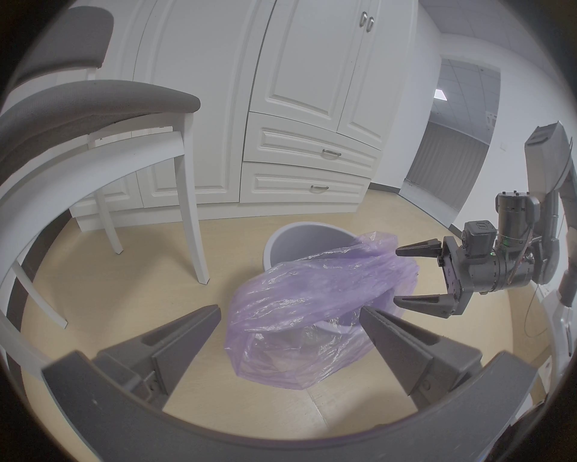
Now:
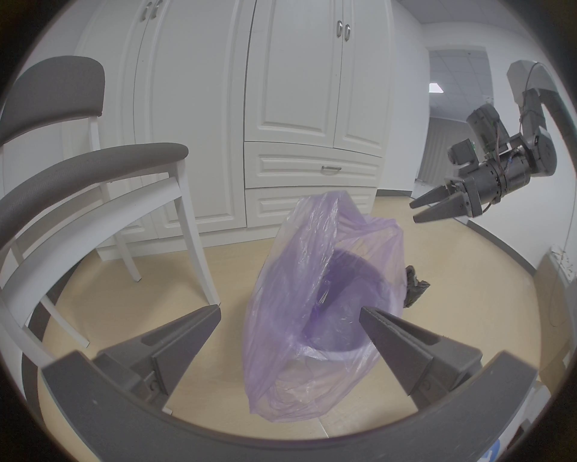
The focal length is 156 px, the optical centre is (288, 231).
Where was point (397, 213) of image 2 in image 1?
[384, 208]
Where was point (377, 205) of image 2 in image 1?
[368, 197]
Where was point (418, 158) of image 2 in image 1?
[411, 158]
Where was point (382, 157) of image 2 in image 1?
[381, 150]
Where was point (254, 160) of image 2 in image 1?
[257, 133]
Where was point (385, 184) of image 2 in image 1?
[378, 178]
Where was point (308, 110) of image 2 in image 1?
[318, 91]
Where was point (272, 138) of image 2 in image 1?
[278, 112]
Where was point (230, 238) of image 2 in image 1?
[220, 212]
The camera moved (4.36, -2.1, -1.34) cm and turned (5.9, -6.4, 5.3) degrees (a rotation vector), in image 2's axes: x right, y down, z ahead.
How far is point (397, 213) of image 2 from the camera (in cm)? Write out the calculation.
In image 1: (384, 208)
Lens distortion: too large to triangulate
Depth by eye ≈ 126.8 cm
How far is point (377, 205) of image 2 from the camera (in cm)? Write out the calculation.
In image 1: (368, 197)
Lens distortion: too large to triangulate
Depth by eye ≈ 139.1 cm
